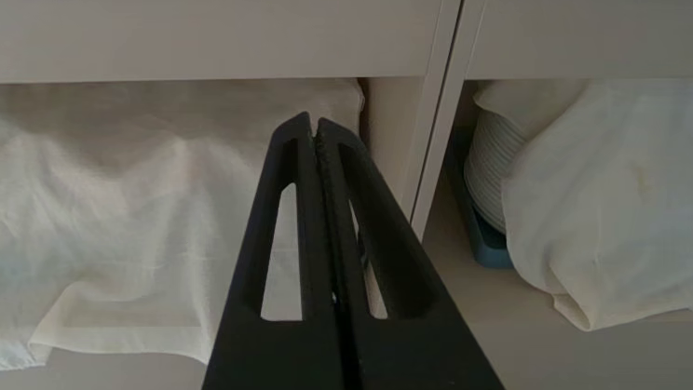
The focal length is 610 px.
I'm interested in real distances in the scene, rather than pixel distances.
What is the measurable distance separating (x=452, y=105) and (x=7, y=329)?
61.3 centimetres

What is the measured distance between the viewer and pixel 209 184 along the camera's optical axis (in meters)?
0.70

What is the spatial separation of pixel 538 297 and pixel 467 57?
45.1cm

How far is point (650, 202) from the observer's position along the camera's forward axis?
0.79 meters

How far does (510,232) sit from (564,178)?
0.10 meters

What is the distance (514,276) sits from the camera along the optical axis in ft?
2.85

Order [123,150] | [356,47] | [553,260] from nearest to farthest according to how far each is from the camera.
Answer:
[356,47] < [123,150] < [553,260]

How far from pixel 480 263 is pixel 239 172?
0.37 metres

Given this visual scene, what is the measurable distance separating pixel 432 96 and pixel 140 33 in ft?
0.83

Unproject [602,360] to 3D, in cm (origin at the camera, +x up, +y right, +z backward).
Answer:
(-23.0, 35.2, -91.8)

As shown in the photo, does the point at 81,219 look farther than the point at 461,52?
Yes

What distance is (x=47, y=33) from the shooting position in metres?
0.43

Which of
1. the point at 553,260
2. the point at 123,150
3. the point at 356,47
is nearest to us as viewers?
the point at 356,47

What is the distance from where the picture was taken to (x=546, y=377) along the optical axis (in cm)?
93.9

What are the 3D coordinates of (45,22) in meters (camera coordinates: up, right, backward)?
(0.131, -0.228, -0.427)

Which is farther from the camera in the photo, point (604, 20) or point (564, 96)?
point (564, 96)

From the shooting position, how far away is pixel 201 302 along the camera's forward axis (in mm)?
747

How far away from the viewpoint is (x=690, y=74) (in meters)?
0.54

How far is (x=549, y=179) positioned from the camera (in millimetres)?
751

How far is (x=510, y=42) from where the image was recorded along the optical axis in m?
0.50

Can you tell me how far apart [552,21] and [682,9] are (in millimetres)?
95

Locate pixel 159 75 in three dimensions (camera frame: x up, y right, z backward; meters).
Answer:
(0.099, -0.154, -0.479)

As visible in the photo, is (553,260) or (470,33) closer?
(470,33)
